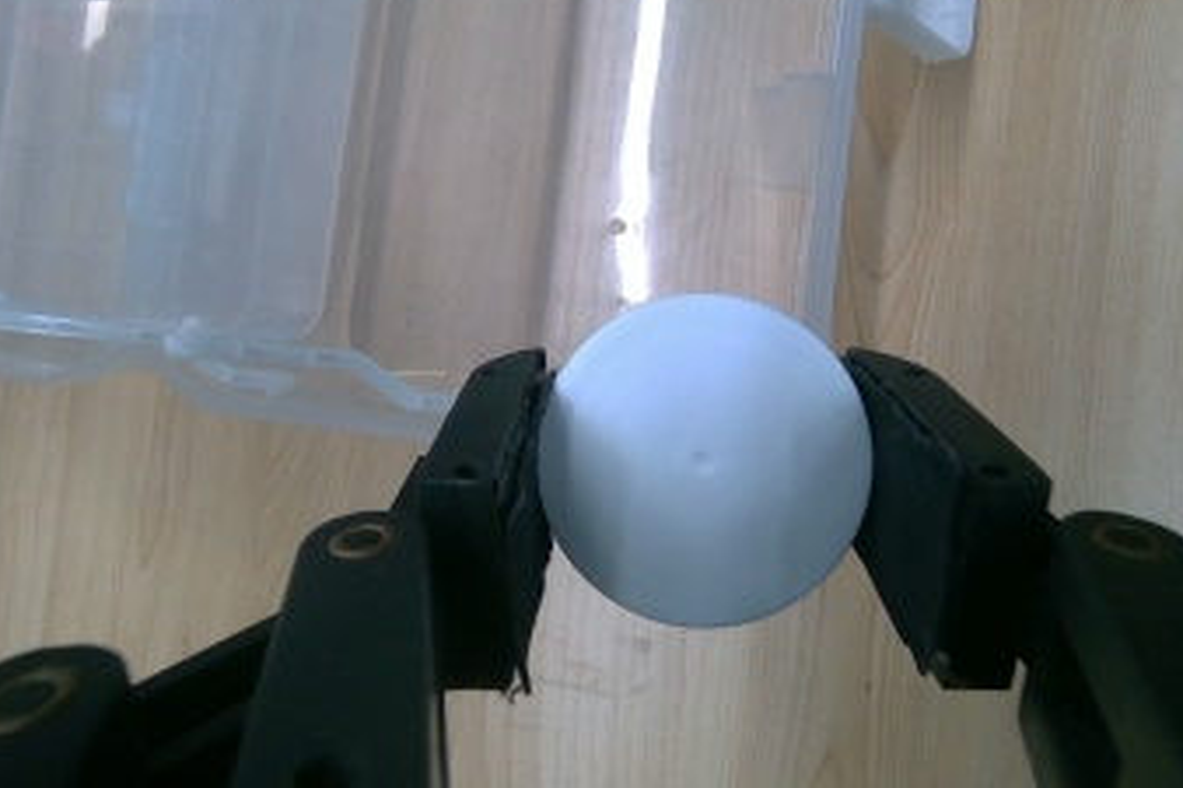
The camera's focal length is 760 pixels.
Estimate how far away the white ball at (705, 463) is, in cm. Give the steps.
Real size ≈ 4.0 cm
Endpoints: (705, 295), (705, 625)
Apparent size = 625 - 295 = 330 px
Distance from the camera = focal length × real size / apparent size = 760 × 4.0 / 330 = 9.2 cm
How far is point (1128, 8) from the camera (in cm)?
25.7
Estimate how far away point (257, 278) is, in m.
0.32
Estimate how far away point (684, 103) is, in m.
0.29
